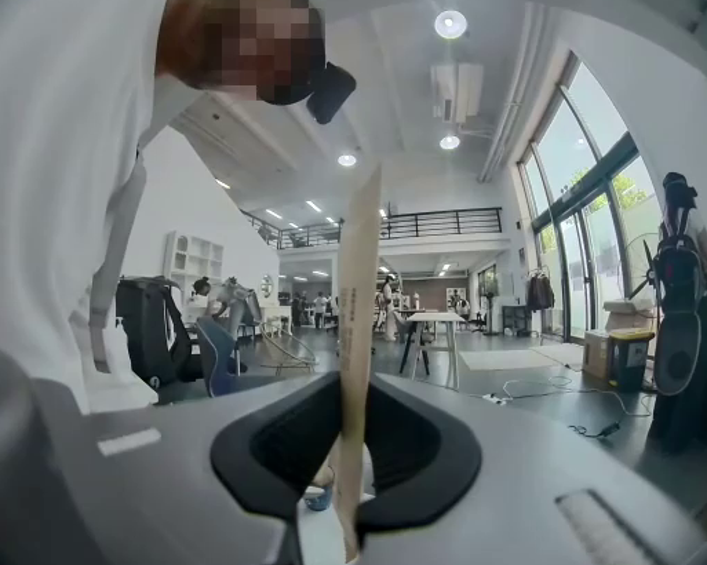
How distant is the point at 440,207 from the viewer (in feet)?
19.421

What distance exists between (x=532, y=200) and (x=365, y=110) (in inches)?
191.51

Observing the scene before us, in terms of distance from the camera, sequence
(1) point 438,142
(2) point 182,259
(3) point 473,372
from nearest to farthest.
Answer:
(3) point 473,372, (2) point 182,259, (1) point 438,142

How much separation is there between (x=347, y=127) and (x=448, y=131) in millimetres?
2902

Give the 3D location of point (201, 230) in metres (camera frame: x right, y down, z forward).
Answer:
(-2.720, -0.899, 3.165)

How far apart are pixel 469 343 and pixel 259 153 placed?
8.145m

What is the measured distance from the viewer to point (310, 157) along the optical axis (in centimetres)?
624.8

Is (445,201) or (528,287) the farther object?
(445,201)

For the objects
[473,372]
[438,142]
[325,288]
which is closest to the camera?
[473,372]

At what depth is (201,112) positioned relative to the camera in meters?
3.730

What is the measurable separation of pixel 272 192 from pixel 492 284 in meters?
8.364

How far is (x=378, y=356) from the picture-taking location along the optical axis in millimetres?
3356

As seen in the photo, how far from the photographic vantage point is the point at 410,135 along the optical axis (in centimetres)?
512.0

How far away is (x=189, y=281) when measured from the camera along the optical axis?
9.398 feet

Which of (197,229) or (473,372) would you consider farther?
(197,229)

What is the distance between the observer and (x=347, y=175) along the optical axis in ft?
21.383

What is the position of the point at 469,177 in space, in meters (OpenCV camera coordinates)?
(3.693, -3.319, 5.621)

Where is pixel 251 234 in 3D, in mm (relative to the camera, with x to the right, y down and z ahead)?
(-2305, -1058, 4330)

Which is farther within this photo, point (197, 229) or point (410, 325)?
point (197, 229)

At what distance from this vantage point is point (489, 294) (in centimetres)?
504.4

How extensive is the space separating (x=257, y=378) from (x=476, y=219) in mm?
6577

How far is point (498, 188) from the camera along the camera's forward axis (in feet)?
16.972

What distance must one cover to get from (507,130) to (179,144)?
6.687 m
